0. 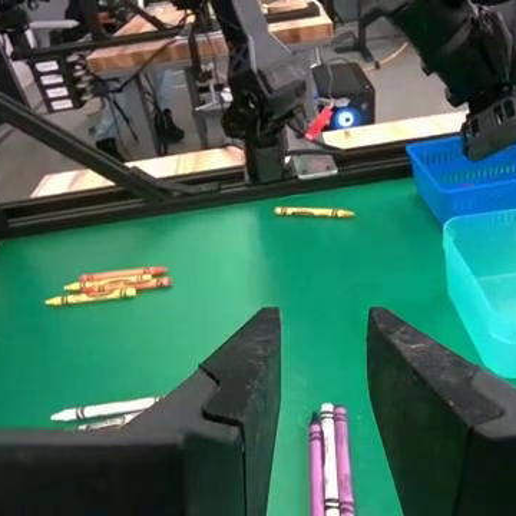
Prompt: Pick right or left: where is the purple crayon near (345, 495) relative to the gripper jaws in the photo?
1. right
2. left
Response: 1. right

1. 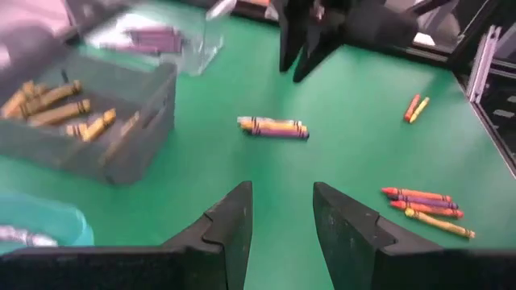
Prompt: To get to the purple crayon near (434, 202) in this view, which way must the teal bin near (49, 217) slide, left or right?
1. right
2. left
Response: 1. right

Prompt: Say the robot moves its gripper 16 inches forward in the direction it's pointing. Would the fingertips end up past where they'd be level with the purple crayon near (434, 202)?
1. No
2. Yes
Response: 2. Yes

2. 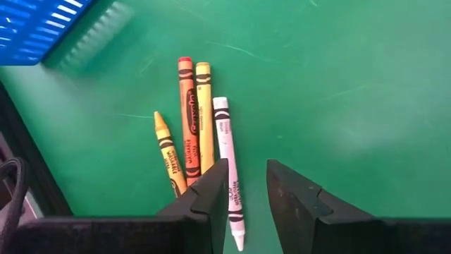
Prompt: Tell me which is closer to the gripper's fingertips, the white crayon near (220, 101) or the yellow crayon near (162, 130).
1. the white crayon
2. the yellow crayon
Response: 1. the white crayon

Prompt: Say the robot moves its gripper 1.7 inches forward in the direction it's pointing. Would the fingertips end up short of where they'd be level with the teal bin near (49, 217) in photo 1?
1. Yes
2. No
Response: 1. Yes

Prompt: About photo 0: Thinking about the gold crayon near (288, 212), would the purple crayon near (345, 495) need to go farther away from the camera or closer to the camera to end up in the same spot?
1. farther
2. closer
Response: 1. farther

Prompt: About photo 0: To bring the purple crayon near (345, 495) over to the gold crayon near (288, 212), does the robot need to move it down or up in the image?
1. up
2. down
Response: 1. up

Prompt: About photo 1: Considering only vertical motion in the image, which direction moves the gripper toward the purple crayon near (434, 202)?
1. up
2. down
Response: 2. down

